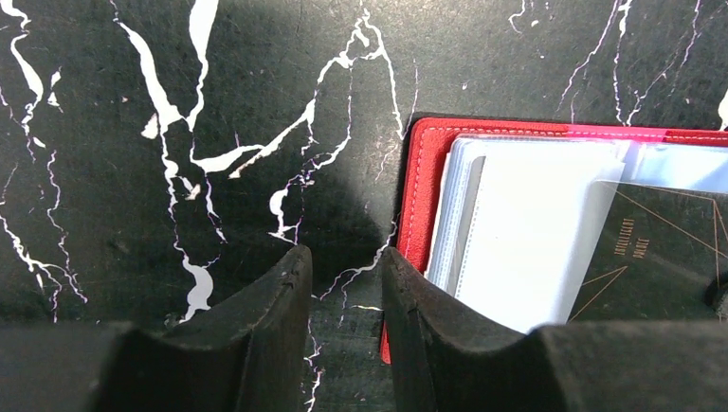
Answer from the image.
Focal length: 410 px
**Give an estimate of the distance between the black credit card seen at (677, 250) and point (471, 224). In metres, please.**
0.071 metres

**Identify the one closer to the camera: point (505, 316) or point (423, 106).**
point (423, 106)

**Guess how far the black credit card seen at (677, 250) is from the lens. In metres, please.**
0.144 metres

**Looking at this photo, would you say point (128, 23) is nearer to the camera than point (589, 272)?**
yep

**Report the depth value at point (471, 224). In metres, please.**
0.145 metres

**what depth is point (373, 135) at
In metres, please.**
0.137 metres

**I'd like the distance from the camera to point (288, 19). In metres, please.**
0.118 metres

